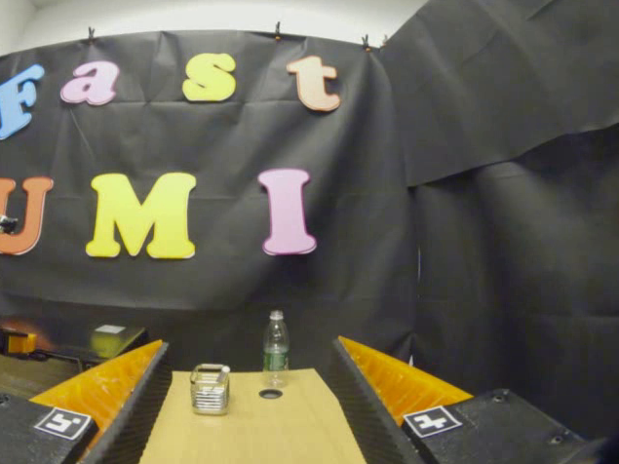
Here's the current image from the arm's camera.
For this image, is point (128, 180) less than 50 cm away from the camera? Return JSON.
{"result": false}
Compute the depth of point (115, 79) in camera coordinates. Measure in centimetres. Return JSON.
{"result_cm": 86.5}
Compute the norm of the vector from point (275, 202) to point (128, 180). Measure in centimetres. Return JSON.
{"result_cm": 48.0}
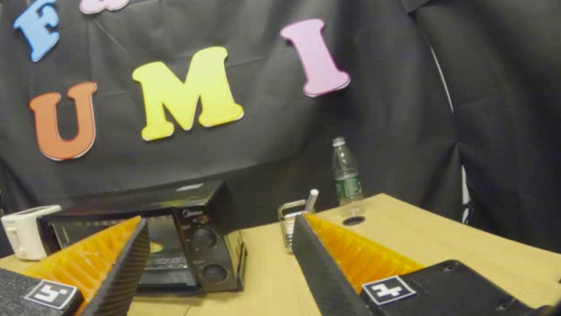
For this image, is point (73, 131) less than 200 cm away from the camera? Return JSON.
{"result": true}
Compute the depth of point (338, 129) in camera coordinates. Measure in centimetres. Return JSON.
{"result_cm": 95.1}
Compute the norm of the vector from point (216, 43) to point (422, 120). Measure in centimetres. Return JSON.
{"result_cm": 79.1}
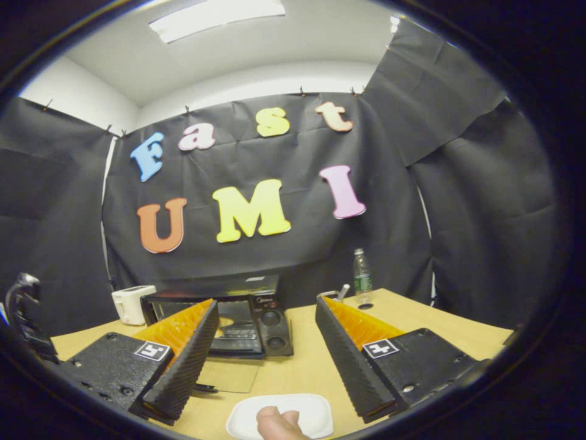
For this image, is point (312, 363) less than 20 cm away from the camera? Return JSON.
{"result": false}
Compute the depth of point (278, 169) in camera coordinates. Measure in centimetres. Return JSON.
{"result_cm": 98.2}
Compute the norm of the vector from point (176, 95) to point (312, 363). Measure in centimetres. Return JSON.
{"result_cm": 268.4}
